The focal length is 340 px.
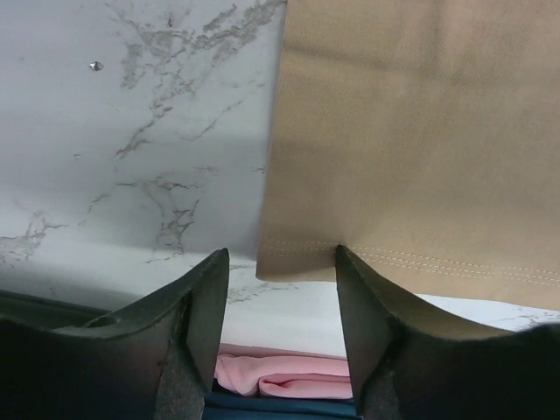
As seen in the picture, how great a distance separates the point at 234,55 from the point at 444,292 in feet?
0.45

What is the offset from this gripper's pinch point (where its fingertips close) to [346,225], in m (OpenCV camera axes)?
(0.027, -0.013, -0.010)

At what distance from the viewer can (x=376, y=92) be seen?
0.344 feet

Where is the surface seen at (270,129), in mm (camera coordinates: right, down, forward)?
(-5, -28, 117)

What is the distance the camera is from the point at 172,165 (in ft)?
0.42

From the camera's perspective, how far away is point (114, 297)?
0.19m

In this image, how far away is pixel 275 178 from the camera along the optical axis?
0.422 ft

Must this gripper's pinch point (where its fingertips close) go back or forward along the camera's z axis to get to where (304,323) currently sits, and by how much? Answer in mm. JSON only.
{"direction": "forward", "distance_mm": 39}

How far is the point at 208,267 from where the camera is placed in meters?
0.12

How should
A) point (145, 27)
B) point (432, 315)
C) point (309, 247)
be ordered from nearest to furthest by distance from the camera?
point (432, 315), point (145, 27), point (309, 247)

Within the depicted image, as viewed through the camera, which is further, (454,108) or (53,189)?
(53,189)

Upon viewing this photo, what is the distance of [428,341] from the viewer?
0.05 meters

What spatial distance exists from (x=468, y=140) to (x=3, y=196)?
0.606 feet

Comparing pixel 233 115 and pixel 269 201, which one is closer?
pixel 233 115

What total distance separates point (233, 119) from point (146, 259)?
8.8cm

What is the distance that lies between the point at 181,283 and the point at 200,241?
0.05 meters

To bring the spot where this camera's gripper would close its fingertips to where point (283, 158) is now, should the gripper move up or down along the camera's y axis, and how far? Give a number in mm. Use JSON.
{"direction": "up", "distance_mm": 37}

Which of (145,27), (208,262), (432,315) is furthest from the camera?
(208,262)

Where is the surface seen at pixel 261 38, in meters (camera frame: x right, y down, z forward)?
(-0.007, -0.050, 0.099)

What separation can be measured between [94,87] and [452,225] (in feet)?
0.46

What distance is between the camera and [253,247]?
0.15 metres

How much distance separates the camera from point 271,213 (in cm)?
13.9

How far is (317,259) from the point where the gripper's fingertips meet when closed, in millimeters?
17

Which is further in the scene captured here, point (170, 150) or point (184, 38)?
point (170, 150)

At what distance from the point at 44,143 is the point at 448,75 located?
14.1 centimetres

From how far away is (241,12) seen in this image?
0.10m

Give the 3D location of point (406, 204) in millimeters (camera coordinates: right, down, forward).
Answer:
(46, -3, 130)
